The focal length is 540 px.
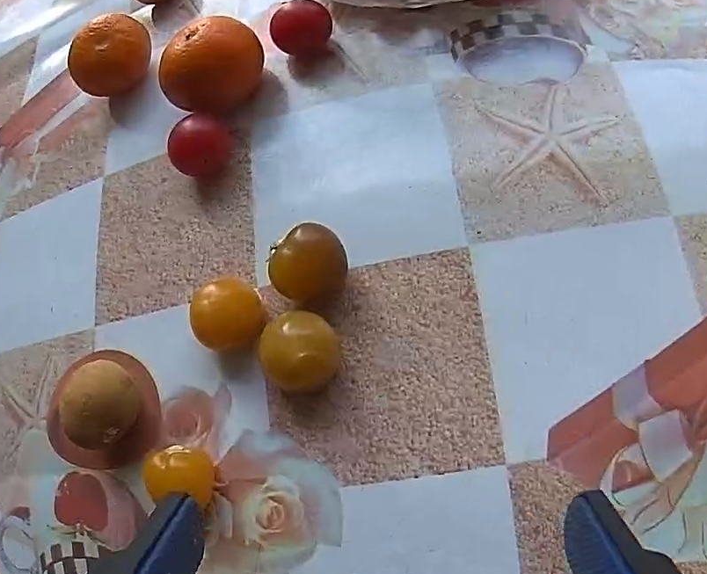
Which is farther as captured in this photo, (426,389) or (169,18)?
(169,18)

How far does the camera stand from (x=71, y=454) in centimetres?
16.8

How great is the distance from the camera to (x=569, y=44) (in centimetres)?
17.3

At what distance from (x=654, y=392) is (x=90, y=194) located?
214 mm

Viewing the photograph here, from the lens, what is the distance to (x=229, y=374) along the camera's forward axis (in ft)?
0.533

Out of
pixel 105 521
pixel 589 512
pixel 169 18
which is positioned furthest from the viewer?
pixel 169 18

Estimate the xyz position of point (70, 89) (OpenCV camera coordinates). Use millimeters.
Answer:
(-138, -100, 227)

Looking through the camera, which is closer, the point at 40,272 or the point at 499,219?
the point at 499,219

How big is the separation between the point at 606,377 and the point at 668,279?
0.036 metres

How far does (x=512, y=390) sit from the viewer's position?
0.465 feet

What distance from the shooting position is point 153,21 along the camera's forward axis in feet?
0.746

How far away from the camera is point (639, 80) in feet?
0.533

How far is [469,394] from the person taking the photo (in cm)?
14.4

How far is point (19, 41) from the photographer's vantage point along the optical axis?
0.259m

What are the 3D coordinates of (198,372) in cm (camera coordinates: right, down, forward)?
(-4.9, 2.6, 16.5)

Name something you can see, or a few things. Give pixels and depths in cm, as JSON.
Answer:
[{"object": "checkered table", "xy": [572, 302], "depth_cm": 14.5}]

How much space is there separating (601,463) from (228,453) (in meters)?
0.108

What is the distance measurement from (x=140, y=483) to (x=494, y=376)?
0.116 meters
